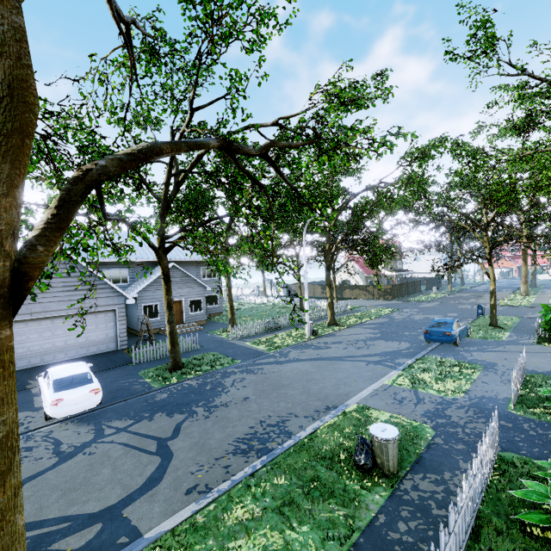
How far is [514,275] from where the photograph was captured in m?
73.6

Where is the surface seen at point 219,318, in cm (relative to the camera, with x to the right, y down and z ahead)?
(-591, 453, 2930)

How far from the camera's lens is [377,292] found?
40.8m

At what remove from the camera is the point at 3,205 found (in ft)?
8.46

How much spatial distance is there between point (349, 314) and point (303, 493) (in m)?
23.6

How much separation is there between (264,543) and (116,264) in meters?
23.8

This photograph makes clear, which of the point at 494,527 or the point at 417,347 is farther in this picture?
the point at 417,347

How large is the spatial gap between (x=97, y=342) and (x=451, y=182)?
151 ft

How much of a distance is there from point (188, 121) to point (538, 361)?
62.4 ft

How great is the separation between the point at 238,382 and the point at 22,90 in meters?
11.9

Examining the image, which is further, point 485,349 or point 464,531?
point 485,349

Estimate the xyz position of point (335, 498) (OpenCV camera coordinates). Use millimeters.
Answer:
(1284, 4777, 5914)

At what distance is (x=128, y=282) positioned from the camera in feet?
79.8

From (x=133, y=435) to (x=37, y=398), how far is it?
620cm

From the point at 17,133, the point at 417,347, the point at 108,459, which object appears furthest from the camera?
the point at 417,347

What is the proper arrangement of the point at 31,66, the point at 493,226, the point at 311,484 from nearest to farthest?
the point at 31,66 → the point at 311,484 → the point at 493,226

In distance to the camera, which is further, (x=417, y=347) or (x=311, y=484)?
(x=417, y=347)

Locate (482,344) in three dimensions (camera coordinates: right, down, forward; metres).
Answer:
(12.15, 4.07, 16.17)

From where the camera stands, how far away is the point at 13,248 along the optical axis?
2721 millimetres

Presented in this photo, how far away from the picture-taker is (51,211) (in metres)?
3.09

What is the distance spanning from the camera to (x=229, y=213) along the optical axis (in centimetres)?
1538

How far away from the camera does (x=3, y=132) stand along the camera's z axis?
260cm

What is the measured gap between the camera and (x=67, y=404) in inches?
380
